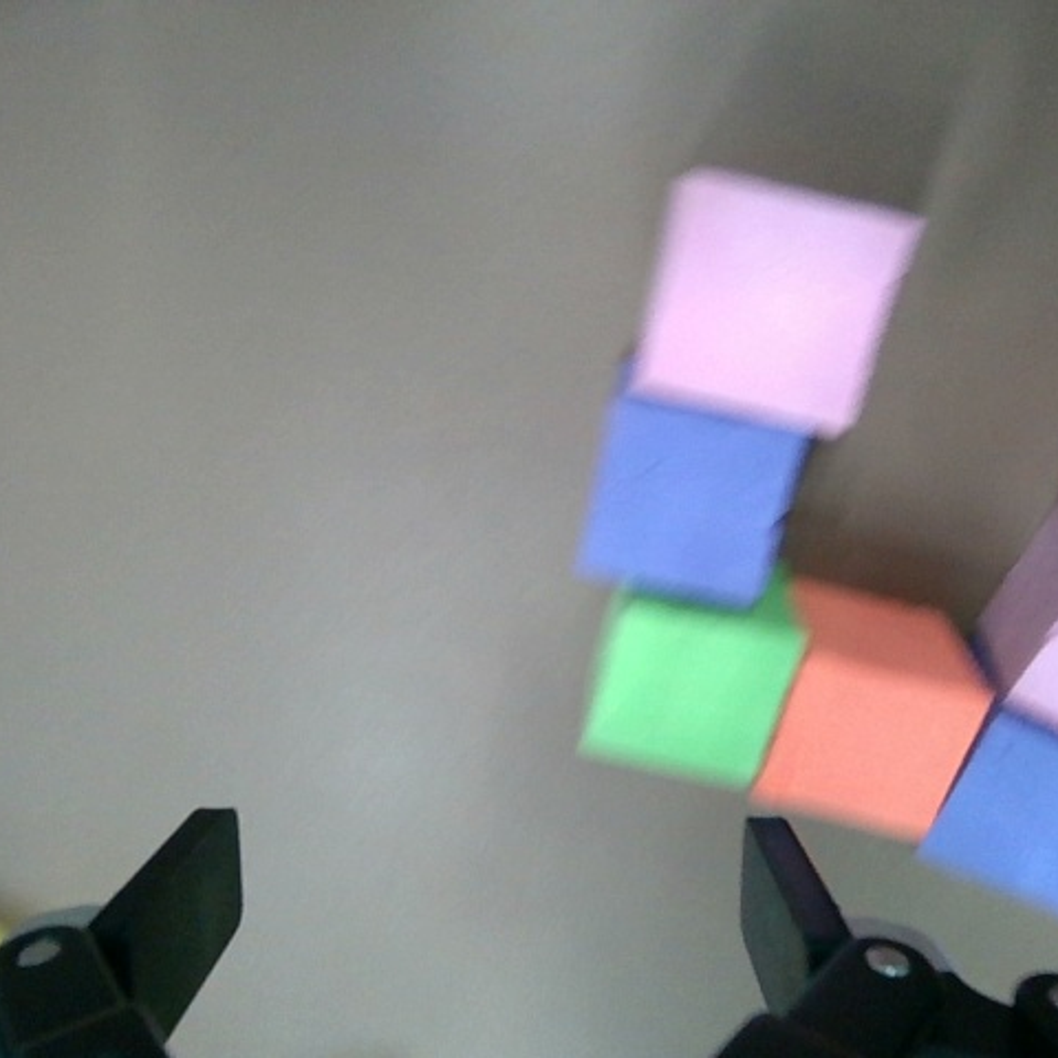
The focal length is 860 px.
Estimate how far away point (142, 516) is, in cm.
35.3
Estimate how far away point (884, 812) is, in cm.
29.0
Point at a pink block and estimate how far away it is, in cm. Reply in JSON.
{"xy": [776, 276], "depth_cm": 23.5}
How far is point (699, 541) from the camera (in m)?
0.265
